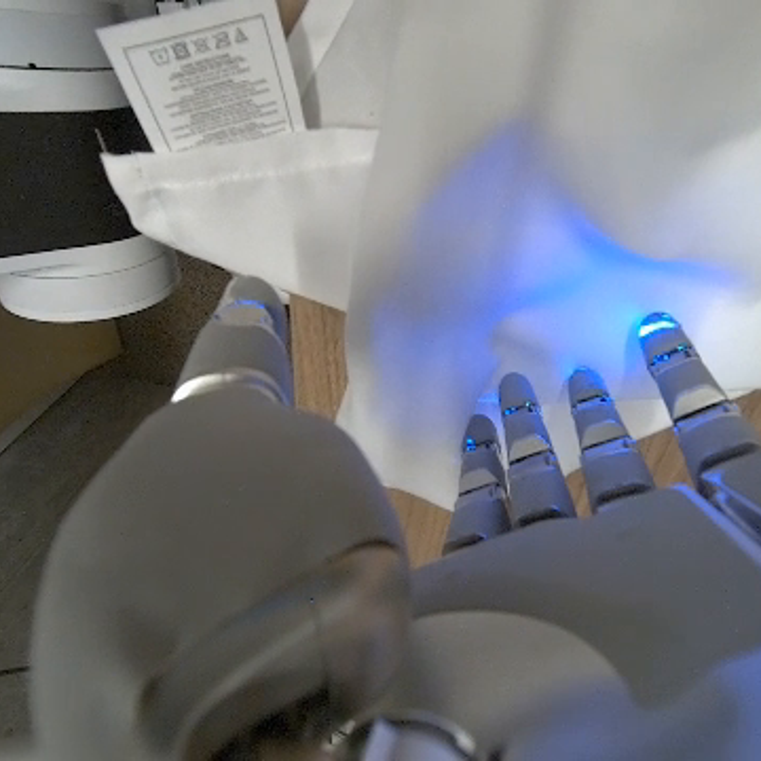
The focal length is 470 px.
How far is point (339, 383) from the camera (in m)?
0.240
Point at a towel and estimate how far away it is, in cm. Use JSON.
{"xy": [650, 191], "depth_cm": 14.0}
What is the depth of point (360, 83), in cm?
16.9
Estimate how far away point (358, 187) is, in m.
0.177
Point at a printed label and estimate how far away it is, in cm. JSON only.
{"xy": [199, 77], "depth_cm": 14.3}
